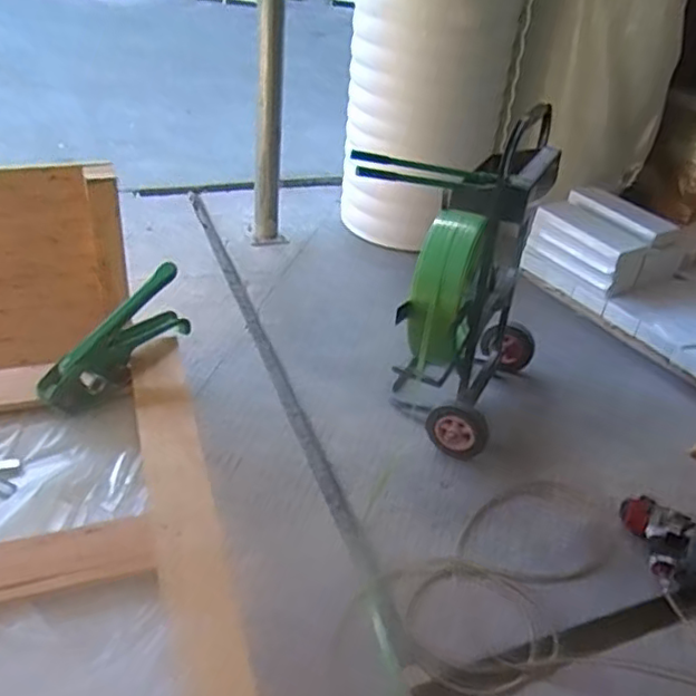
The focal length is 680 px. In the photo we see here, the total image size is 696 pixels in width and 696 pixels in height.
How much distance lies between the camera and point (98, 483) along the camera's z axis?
0.918 metres

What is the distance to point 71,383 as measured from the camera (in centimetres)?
98.2

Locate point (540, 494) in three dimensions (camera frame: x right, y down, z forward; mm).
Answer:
(594, 453, 2091)

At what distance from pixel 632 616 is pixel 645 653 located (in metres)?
0.105

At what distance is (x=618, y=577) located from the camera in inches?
71.65

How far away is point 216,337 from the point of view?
264.3 centimetres

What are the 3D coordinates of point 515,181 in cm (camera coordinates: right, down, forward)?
(43.4, -43.1, 175.1)

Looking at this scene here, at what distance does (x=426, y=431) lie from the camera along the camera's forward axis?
7.195ft

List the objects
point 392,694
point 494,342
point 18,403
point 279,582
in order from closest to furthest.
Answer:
point 18,403 → point 392,694 → point 279,582 → point 494,342

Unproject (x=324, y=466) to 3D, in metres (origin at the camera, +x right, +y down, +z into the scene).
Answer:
(-0.075, 0.372, 2.124)

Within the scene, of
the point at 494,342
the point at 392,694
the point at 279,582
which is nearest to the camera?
the point at 392,694

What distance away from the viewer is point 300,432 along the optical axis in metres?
2.230

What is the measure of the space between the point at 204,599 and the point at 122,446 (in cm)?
28.8

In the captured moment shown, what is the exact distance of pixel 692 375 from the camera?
2658 millimetres

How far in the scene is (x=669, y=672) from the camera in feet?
5.254

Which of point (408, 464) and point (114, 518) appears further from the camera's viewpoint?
point (408, 464)

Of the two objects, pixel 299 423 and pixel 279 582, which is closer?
pixel 279 582

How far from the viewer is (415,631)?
1.636 metres

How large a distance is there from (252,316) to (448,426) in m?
1.038

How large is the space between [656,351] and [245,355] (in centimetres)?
159.4

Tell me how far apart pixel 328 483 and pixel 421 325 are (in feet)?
1.852

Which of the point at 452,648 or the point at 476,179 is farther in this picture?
the point at 476,179

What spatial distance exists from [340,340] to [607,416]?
103.4 cm
